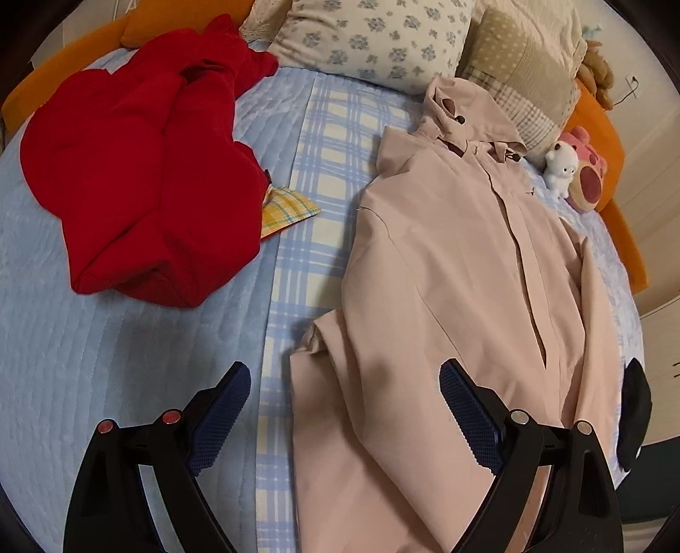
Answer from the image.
How far is the point at (319, 406) from me, looking through this camera, in cm?
16.0cm.

Can you tell if the point at (487, 377) is closer to the camera than the point at (254, 479)? True or false?
False.

What's the distance from my viewpoint to the point at (248, 429), in cm?
15.5cm.

